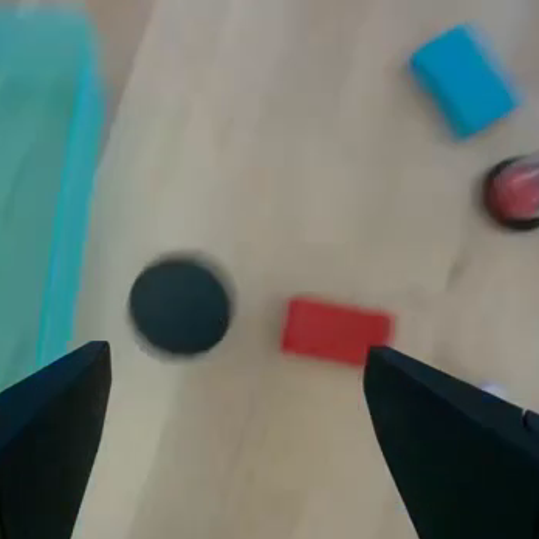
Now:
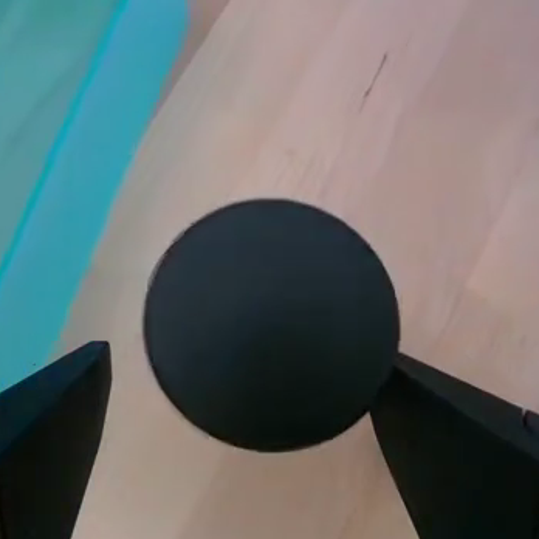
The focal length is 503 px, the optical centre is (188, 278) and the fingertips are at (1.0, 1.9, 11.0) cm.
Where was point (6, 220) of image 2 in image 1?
[24, 249]
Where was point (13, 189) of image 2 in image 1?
[22, 227]
